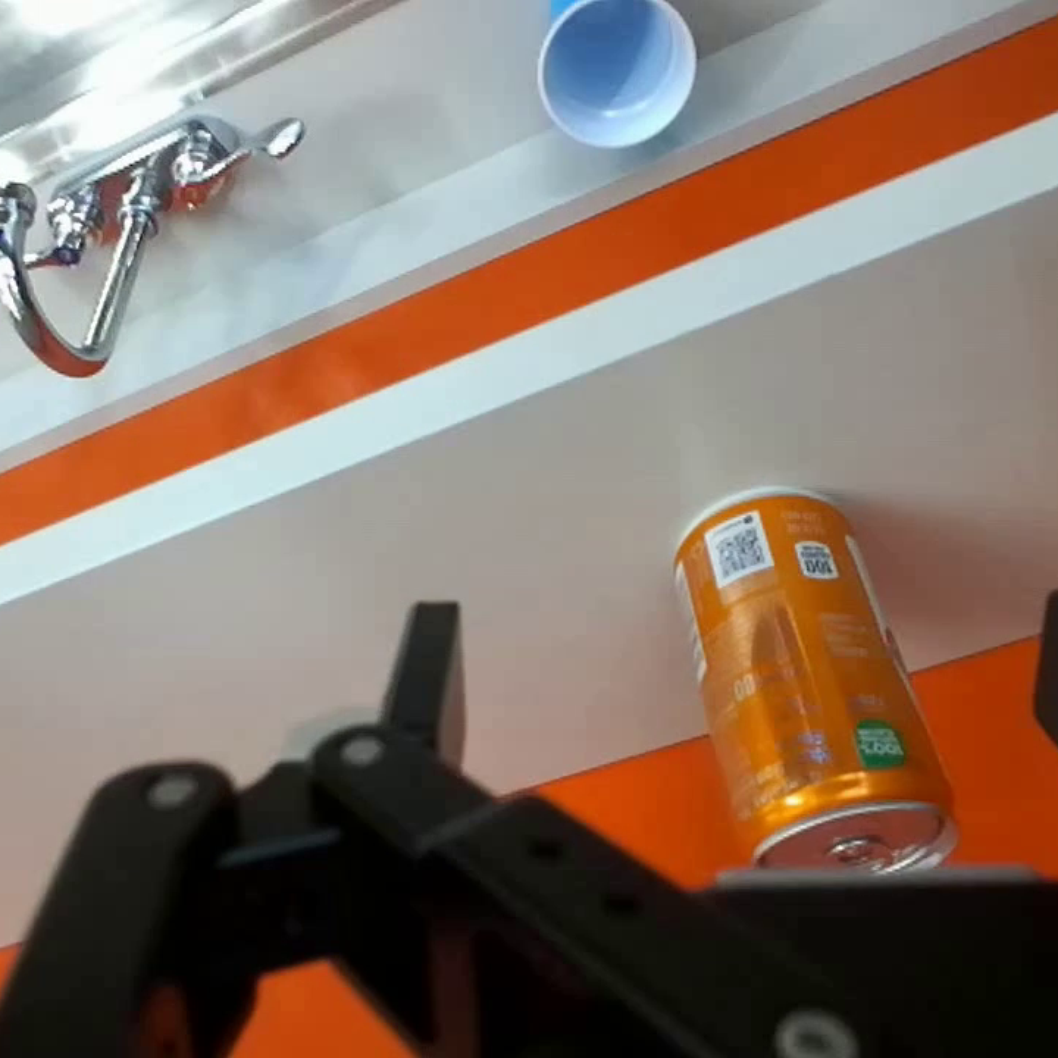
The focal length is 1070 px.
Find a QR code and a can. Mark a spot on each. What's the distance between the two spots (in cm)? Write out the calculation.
QR code: at (738, 541), depth ≈ 31.8 cm
Can: at (836, 781), depth ≈ 27.4 cm
Offset across the image ≈ 6.3 cm
Depth offset = 31.8 - 27.4 = 4.4 cm
Total distance = √(offset across the image² + depth offset²) = √(6.3² + 4.4²) = 7.7 cm
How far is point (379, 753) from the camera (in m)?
0.11
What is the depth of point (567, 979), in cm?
8.1
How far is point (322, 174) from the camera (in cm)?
78.0
